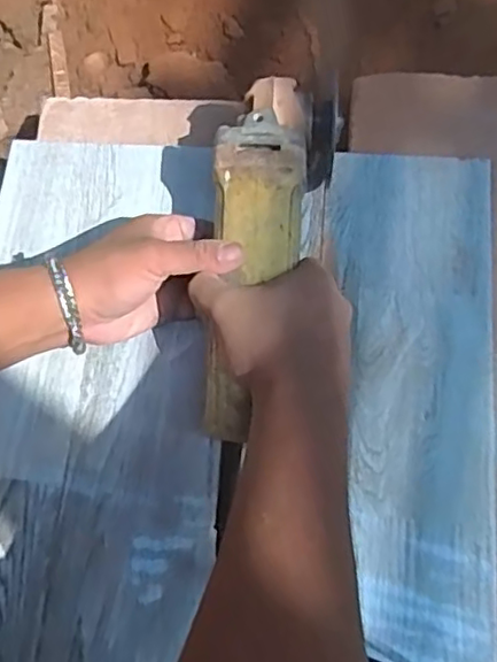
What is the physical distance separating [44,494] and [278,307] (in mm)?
226

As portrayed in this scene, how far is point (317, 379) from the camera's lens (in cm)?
36.8

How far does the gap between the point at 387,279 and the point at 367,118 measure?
152 millimetres

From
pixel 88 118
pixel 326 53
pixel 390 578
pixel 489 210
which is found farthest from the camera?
pixel 326 53

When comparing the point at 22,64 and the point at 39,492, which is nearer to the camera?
the point at 39,492

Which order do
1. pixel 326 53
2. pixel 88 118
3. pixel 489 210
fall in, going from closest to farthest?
pixel 489 210 → pixel 88 118 → pixel 326 53

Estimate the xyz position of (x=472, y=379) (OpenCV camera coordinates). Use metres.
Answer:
(0.159, 0.034, 0.493)

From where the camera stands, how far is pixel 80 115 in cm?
60.3

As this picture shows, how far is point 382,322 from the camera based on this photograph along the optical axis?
0.514 metres

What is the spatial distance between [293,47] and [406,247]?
27.4cm

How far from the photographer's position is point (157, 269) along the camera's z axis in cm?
45.3

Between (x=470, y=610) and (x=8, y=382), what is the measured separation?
0.360 meters

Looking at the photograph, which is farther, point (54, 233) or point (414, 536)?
point (54, 233)

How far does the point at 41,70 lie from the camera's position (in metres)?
0.698

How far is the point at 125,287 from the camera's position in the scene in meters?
0.451

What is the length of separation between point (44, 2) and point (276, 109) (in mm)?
393

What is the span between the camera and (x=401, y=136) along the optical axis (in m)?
0.571

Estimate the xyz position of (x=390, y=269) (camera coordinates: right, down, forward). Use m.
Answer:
(0.109, -0.047, 0.526)

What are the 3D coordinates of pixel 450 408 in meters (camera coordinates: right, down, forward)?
(0.143, 0.054, 0.492)

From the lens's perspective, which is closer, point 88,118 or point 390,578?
point 390,578

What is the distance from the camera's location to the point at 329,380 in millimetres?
366

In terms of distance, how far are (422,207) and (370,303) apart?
0.090m

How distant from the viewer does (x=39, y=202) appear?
1.874 ft
